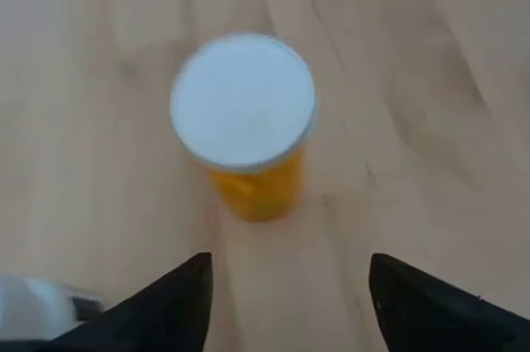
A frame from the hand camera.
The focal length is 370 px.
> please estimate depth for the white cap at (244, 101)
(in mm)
It's roughly 113 millimeters from the lens.
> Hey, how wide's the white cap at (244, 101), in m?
I'd put it at 0.045 meters.
